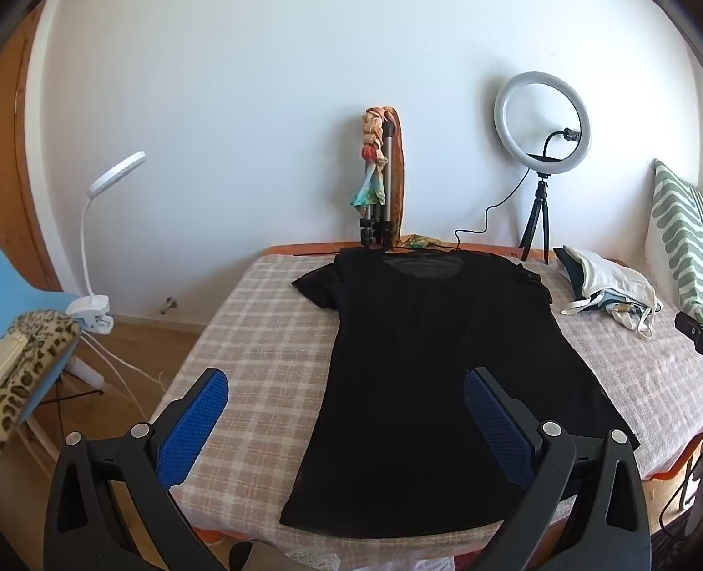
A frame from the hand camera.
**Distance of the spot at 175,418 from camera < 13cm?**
yes

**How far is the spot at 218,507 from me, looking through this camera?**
~18.4cm

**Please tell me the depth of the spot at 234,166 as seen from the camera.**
~62.2cm

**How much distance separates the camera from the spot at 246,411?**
~29.1cm

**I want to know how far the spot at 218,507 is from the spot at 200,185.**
~73.3cm

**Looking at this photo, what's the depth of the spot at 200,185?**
~65.0cm

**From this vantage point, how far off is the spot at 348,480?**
~21.6cm

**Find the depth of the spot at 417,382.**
~31.5cm

